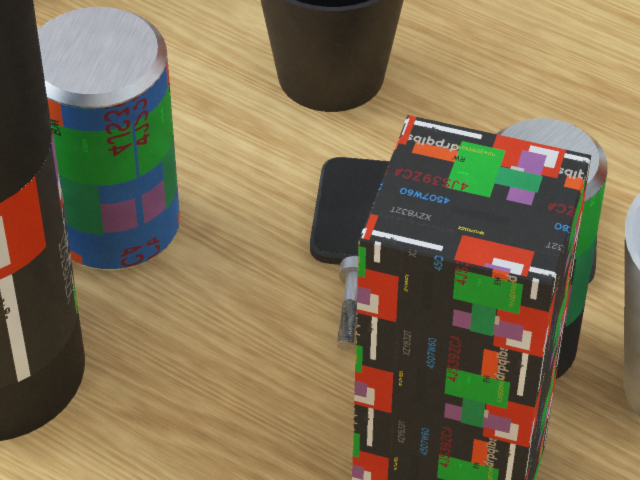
Need the closer of the box @ (463, 304) and the can @ (112, 135) to the camera. box
what is distance of the point at (47, 396) to the camera
[m] 0.879
What distance is the bolt @ (348, 303) from the camera at? [m] 0.925
how far away is the point at (65, 274) from the camera in this shot
[m] 0.848
distance camera the point at (542, 124)
[m] 0.832
